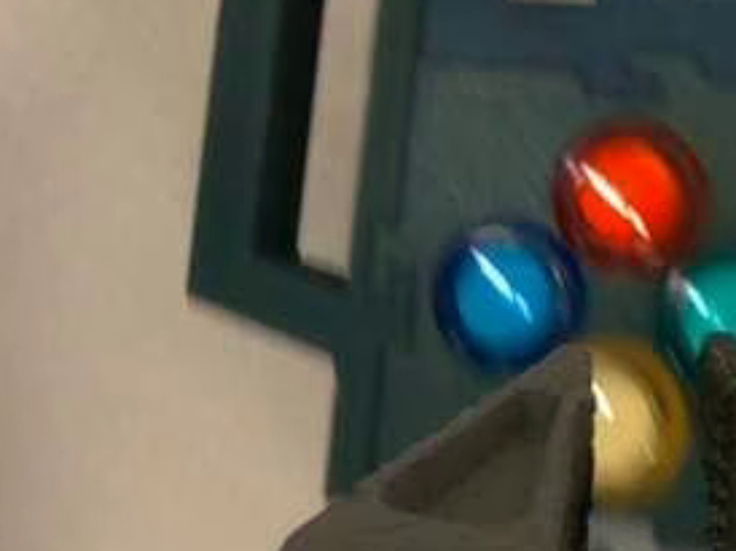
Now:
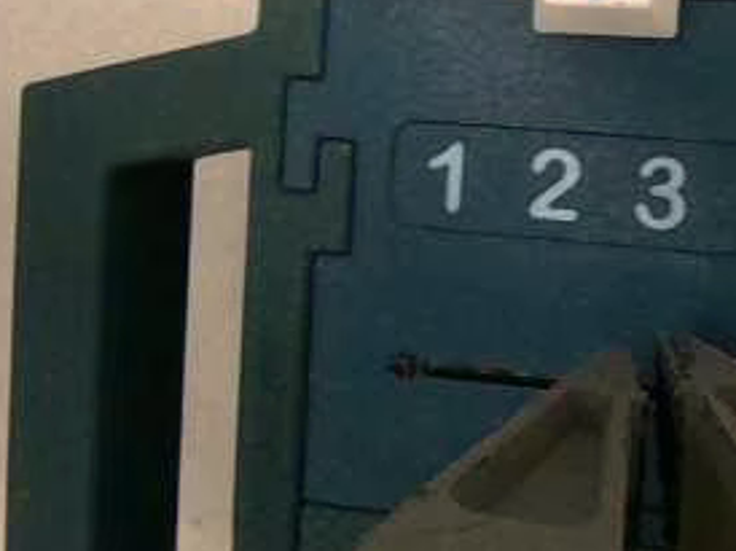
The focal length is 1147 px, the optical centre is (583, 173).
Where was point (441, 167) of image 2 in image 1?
out of view
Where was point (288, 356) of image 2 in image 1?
out of view
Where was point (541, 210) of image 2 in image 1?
out of view
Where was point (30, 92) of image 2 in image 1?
out of view
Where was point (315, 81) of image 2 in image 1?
out of view
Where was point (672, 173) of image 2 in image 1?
out of view
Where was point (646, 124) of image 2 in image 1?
out of view
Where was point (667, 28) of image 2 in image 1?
out of view
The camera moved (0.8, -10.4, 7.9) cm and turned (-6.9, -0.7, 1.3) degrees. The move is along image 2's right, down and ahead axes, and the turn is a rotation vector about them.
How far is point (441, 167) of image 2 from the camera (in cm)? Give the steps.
Same point in image 1: out of view, so can't triangulate
Estimated depth ≈ 16.3 cm
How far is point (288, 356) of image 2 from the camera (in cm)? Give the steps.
Same point in image 1: out of view, so can't triangulate
Estimated depth ≈ 16.7 cm
